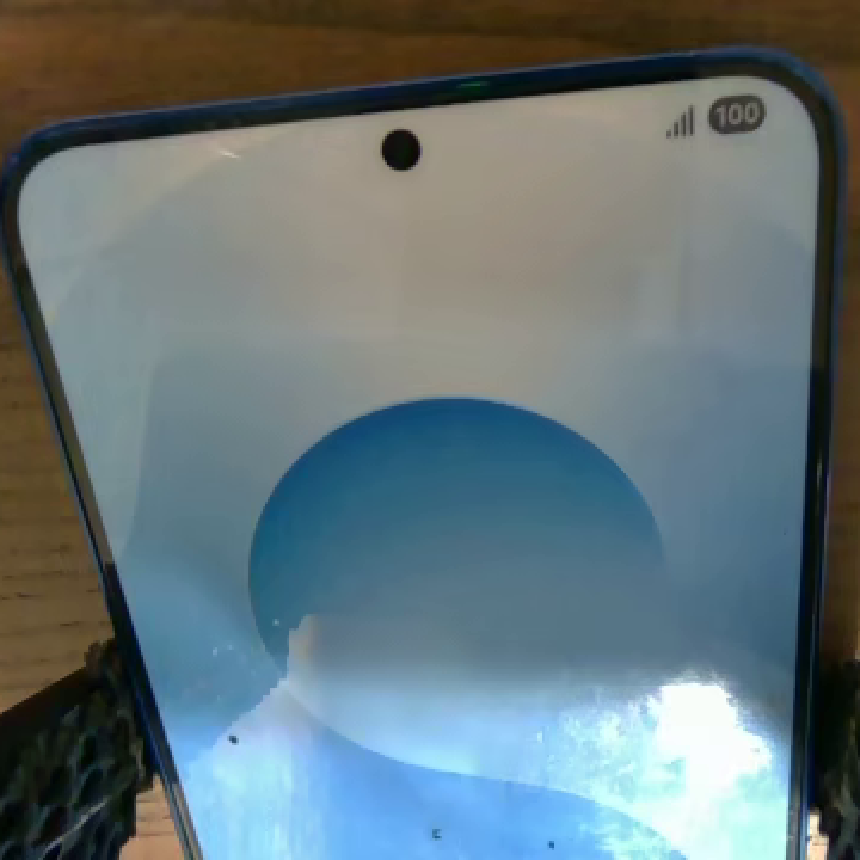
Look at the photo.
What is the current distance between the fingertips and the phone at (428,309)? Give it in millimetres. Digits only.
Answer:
51
